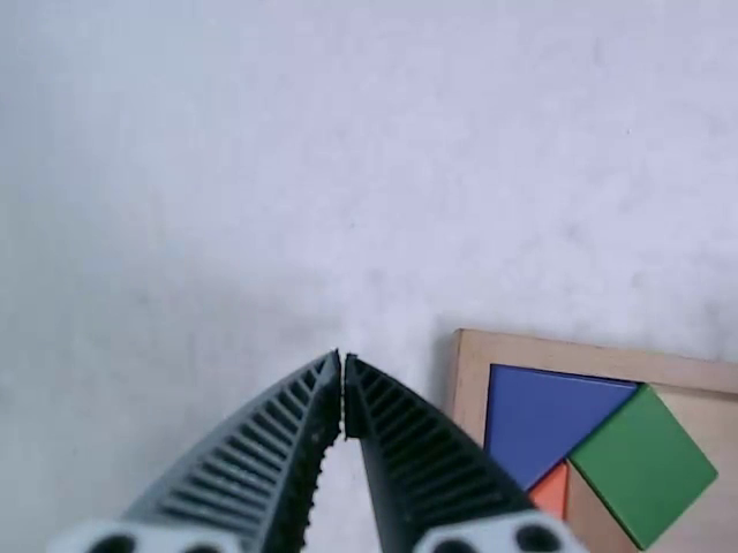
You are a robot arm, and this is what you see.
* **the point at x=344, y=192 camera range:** 0.16 m
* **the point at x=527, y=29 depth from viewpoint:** 0.18 m
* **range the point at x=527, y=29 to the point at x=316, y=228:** 0.10 m
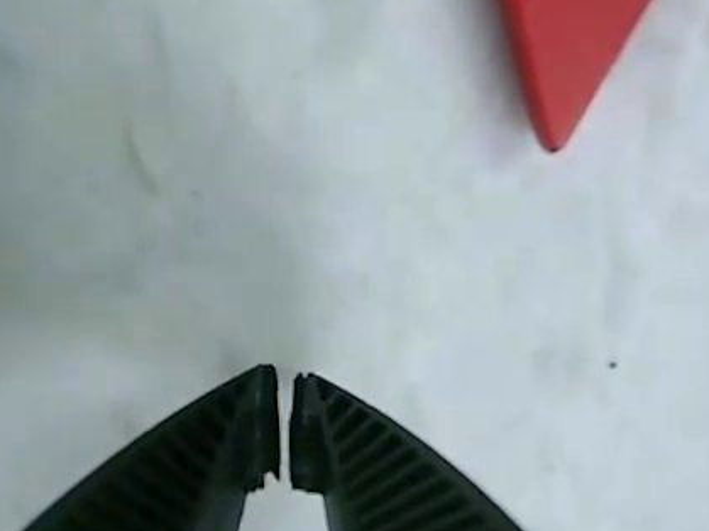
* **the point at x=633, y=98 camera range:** 0.12 m
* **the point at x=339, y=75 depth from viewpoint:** 0.12 m
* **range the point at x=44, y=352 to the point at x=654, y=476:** 0.12 m
